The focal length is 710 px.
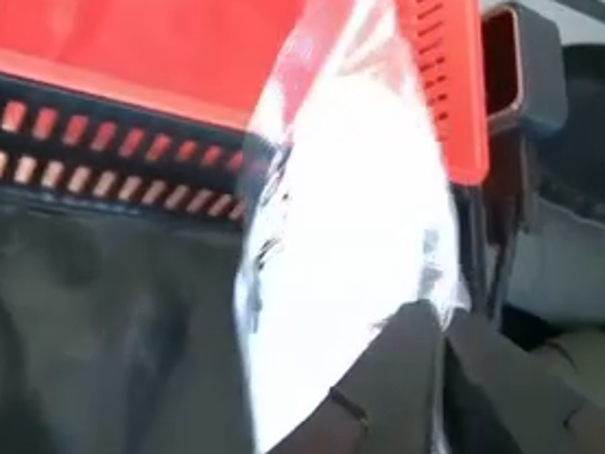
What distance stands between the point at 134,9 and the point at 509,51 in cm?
14.4

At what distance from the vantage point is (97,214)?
226 millimetres

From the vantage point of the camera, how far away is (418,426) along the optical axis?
69 millimetres

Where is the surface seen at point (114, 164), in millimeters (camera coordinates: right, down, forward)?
(-52, -18, 206)

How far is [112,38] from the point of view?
0.242 metres

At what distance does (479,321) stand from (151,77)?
0.588 feet

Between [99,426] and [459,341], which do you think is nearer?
[459,341]

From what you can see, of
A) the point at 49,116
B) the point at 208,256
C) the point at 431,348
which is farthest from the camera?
the point at 208,256

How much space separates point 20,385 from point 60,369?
0.036ft

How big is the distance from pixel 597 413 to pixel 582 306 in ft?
1.608

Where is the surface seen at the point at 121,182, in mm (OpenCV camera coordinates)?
(-53, -13, 215)

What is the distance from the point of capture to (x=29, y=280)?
212 mm

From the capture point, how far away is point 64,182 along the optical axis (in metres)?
0.212

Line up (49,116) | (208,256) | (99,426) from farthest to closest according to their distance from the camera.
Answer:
(208,256), (99,426), (49,116)

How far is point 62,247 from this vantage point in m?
0.219

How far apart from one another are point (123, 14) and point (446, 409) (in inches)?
7.86

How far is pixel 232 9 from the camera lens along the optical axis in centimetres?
27.2

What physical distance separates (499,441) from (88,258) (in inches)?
6.84

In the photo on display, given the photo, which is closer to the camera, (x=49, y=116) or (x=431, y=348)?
(x=431, y=348)

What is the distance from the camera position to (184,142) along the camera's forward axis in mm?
199

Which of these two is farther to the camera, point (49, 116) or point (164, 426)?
point (164, 426)

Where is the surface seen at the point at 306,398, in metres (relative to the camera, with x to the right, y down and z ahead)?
(0.001, 0.031, 0.127)

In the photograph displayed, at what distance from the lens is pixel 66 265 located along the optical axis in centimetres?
21.8
